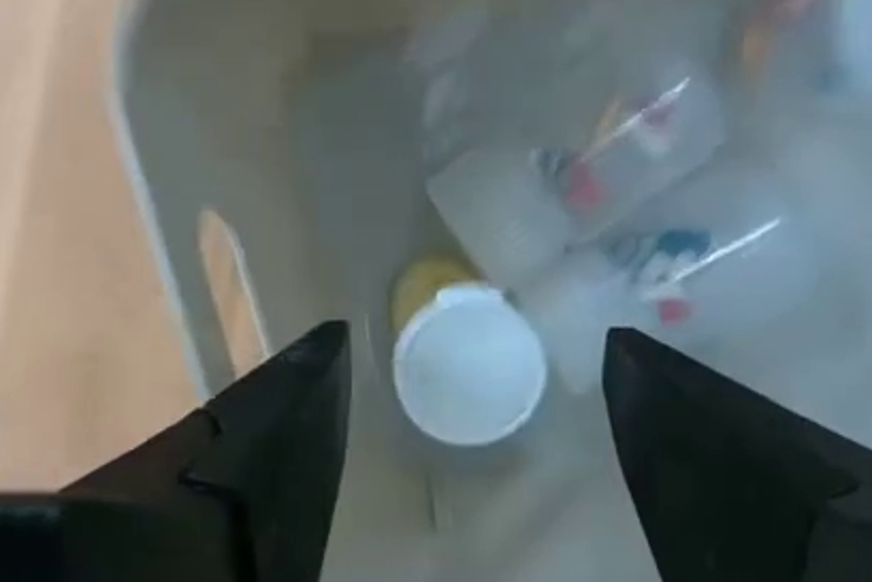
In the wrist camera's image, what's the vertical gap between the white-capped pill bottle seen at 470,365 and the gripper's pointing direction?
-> 0.4 centimetres down.
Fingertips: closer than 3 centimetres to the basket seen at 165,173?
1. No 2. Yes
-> 1.
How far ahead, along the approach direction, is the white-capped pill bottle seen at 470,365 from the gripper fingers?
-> 0.6 centimetres.
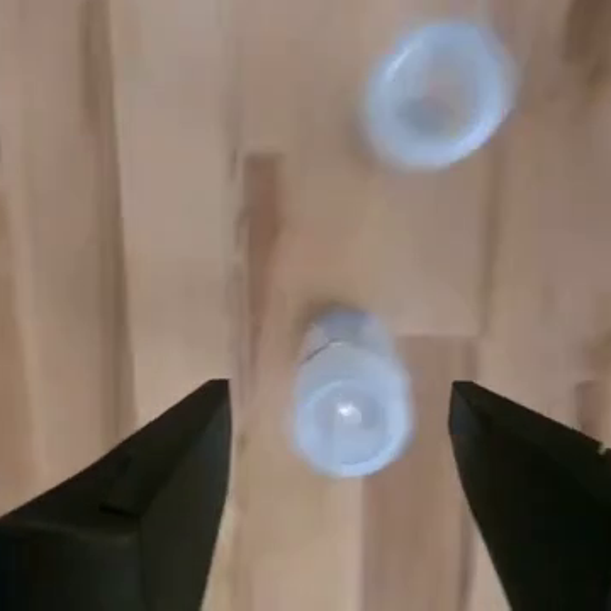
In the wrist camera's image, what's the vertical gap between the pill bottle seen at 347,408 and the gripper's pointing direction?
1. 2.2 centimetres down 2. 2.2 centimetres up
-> 1.
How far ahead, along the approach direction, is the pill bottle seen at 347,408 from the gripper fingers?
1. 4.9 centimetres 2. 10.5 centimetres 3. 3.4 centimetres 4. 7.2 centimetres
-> 3.
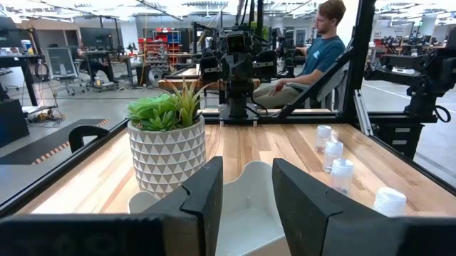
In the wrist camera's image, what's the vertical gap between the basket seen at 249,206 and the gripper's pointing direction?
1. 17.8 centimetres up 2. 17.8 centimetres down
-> 2.
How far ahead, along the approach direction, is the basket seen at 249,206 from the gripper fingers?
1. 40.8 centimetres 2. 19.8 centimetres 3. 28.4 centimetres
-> 2.
